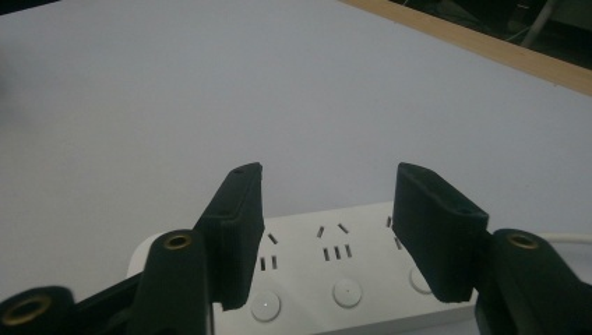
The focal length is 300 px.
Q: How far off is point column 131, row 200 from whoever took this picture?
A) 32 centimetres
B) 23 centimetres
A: B
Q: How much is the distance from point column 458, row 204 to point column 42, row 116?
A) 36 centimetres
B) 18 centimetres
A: A
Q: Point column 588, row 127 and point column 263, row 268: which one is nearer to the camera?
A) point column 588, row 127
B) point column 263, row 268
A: B
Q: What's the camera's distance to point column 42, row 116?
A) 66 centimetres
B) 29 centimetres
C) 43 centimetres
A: B
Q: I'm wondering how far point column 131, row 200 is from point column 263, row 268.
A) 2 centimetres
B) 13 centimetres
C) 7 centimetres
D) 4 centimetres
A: B
